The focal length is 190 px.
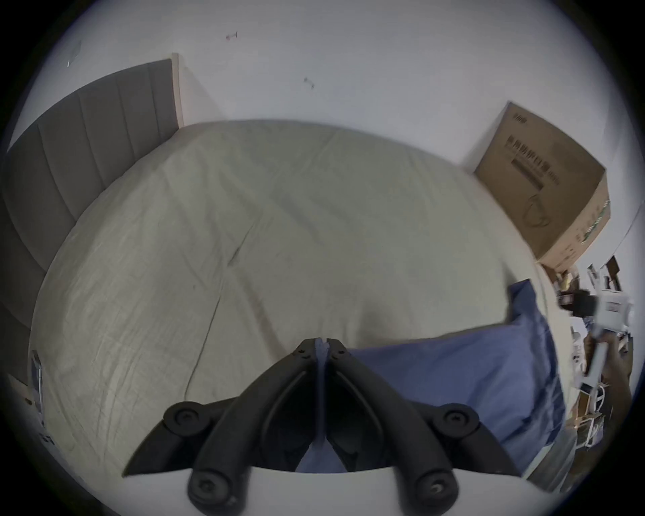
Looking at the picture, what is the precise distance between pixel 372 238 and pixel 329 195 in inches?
4.68

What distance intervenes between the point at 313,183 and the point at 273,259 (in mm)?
194

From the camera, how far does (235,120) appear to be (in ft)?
2.049

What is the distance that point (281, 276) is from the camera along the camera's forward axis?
0.225 metres

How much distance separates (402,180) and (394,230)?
8.53 inches

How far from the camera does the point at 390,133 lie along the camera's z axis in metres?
0.689

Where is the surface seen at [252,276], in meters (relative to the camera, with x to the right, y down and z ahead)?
(-0.084, 0.021, 0.219)

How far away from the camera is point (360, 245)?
10.85 inches

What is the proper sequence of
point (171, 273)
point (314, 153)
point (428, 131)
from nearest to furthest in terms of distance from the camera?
point (171, 273) < point (314, 153) < point (428, 131)

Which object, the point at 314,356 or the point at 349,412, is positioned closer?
the point at 349,412

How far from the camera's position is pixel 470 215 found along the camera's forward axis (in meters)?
0.421

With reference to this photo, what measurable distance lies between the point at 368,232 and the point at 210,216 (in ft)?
0.831

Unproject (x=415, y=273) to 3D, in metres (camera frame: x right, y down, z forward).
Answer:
(0.137, 0.022, 0.262)

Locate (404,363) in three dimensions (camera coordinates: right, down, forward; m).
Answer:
(0.089, 0.114, 0.175)

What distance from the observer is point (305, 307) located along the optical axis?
8.17 inches

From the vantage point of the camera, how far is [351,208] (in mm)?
326

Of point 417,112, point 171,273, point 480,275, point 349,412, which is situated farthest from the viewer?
point 417,112

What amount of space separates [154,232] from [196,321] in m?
0.182

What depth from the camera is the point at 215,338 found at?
16.9 cm

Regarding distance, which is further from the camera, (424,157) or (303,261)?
(424,157)

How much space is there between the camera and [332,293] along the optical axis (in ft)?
0.732

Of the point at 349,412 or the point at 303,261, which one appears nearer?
the point at 349,412

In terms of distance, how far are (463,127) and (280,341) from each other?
3.538 feet
